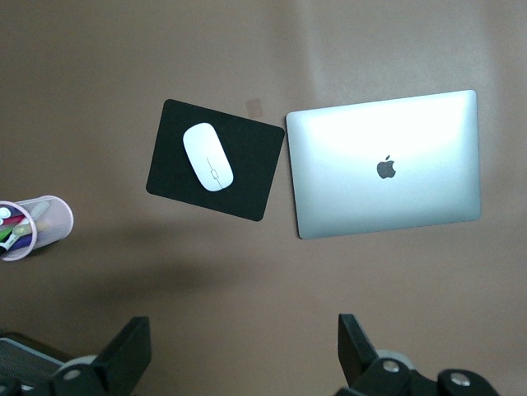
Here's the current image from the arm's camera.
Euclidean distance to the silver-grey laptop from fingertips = 42.3 centimetres
